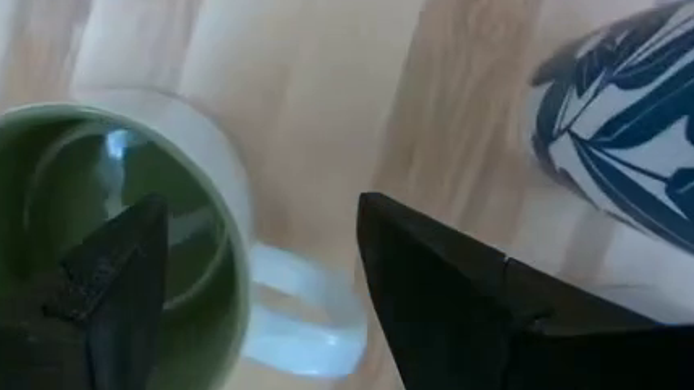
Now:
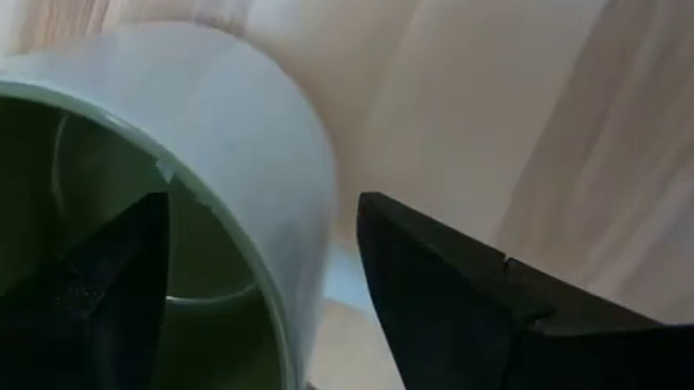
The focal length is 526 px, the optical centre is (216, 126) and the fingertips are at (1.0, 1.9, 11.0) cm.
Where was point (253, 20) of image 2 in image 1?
[183, 87]
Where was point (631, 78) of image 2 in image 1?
[425, 117]
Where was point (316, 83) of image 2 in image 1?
[233, 133]
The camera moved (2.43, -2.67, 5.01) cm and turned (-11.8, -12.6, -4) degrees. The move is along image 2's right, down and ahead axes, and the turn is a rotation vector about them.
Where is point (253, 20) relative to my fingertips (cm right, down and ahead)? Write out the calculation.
In image 1: (183, 87)
Lens distortion: small
With the camera's turn undone = (183, 87) rotated by (11.8, 12.6, 4) degrees = (308, -25)
Parallax in x = 308 − 253 = 55 px
Pixels from centre = 308 − 216 = 92 px
Depth = (focal length × move right − pixels from centre × move ahead) ÷ parallax = (526 × 2.43 − 92 × 5.01) ÷ 55 = (1278.18 − 460.92) ÷ 55 = 817.26 ÷ 55 = 14.9 cm
Right of the camera = (x − centre x) × depth ÷ focal length = (253 − 216) × 14.9 ÷ 526 = 1.0 cm
Down from the camera = (y − centre y) × depth ÷ focal length = (20 − 126) × 14.9 ÷ 526 = -3.0 cm
Offset = (right, down, depth) − fingertips = (1.0, -3.0, 14.9) − (1.0, 1.9, 11.0) = (0.0, -4.9, 3.9) cm
Between the fingers? no
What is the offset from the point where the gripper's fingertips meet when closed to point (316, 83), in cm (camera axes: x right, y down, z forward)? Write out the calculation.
In image 1: (233, 133)
Lens distortion: small
With the camera's turn undone = (233, 133) rotated by (11.8, 12.6, 4) degrees = (357, 27)
Parallax in y = 27 − 83 = -56 px
Pixels from centre = 27 − 126 = -99 px
Depth = (focal length × move down − pixels from centre × move ahead) ÷ parallax = (526 × (-2.67) − (-99) × 5.01) ÷ (-56) = (-1404.42 − (-495.99)) ÷ (-56) = -908.43 ÷ (-56) = 16.2 cm
Right of the camera = (x − centre x) × depth ÷ focal length = (316 − 216) × 16.2 ÷ 526 = 3.1 cm
Down from the camera = (y − centre y) × depth ÷ focal length = (83 − 126) × 16.2 ÷ 526 = -1.3 cm
Offset = (right, down, depth) − fingertips = (3.1, -1.3, 16.2) − (1.0, 1.9, 11.0) = (2.1, -3.2, 5.2) cm
Between the fingers? no
